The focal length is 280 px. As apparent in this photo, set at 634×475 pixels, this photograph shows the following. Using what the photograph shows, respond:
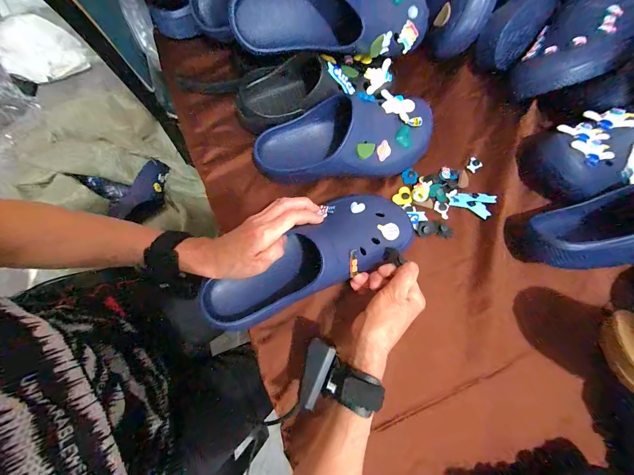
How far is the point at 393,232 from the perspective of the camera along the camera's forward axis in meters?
0.357

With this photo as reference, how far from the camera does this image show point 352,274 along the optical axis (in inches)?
13.01

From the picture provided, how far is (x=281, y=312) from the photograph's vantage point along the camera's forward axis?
0.380m

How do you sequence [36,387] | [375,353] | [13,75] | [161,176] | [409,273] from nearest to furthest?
[36,387] < [375,353] < [409,273] < [161,176] < [13,75]

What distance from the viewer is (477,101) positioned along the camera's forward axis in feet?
1.592

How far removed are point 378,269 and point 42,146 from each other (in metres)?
1.164

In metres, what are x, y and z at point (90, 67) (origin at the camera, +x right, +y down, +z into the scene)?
(-0.961, -0.719, 1.166)

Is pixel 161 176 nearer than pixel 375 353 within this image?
No

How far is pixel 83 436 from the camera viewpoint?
0.647 ft

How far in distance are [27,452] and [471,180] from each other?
22.77 inches

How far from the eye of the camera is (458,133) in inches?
19.53

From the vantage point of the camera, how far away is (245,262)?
32.2 centimetres

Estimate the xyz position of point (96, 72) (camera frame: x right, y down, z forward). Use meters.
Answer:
(-0.951, -0.709, 1.186)

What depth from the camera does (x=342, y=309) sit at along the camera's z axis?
1.222 feet

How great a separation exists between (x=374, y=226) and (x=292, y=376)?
223 mm

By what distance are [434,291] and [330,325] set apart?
173mm

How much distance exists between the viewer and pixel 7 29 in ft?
3.572

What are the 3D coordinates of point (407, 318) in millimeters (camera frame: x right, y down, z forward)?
(100, 89, 303)

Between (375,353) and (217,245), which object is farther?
(217,245)

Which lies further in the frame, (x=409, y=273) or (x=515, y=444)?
(x=515, y=444)

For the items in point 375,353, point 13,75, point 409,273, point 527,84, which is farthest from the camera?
point 13,75

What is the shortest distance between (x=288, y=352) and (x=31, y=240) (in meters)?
0.303

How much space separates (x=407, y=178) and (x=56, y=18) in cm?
171.8
